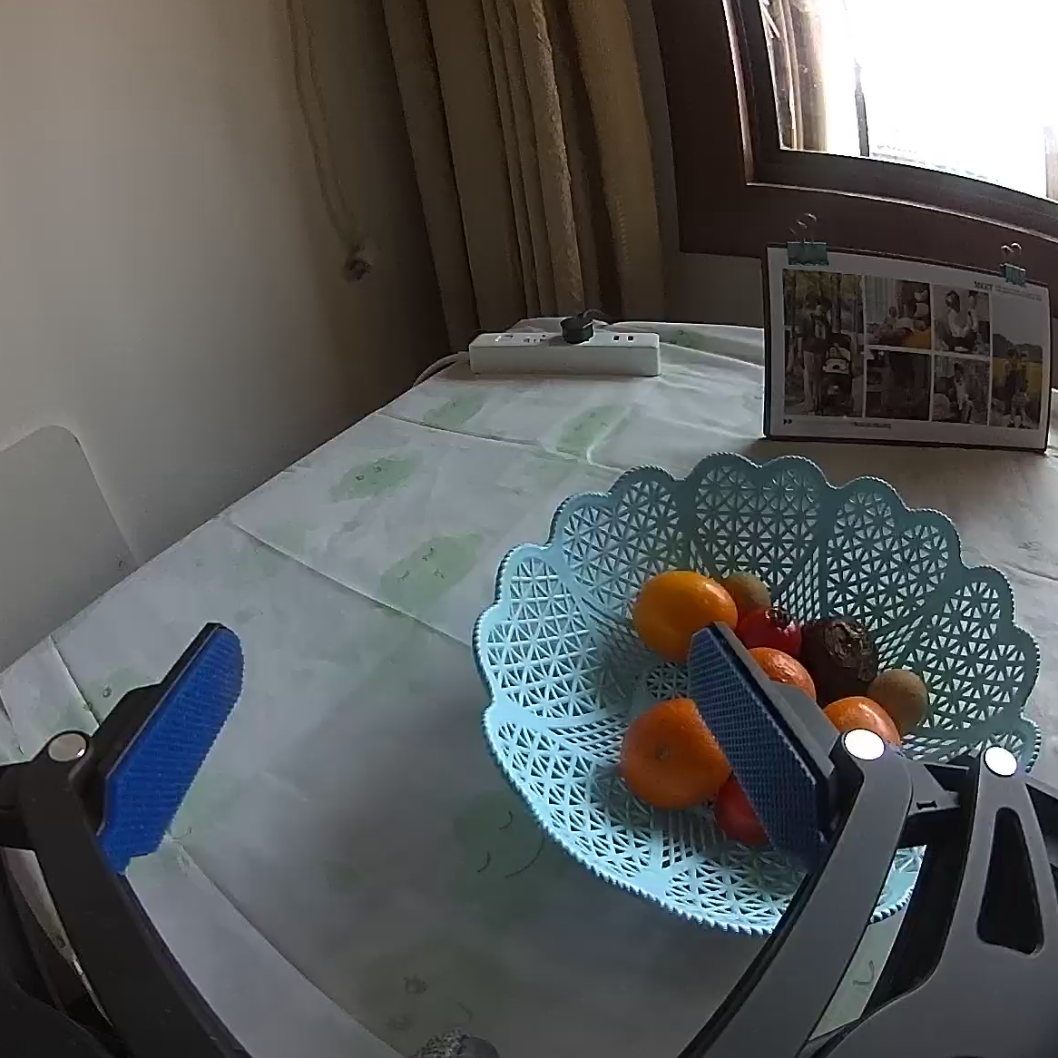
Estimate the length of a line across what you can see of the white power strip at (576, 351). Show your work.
Real size ≈ 18.6 cm
Edges: (468, 350), (659, 352)
Size in the image = √((659 − 468)² + (352 − 350)²) = 191 px
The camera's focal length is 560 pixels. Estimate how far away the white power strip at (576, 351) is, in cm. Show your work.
Depth = focal length × real size / size in the image = 560 × 18.6 / 191 = 54.5 cm
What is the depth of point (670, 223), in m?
0.79
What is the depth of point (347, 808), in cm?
18.1
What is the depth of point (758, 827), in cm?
13.1
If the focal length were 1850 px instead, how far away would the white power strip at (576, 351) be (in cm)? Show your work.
Depth = focal length × real size / size in the image = 1850 × 18.6 / 191 = 180.2 cm
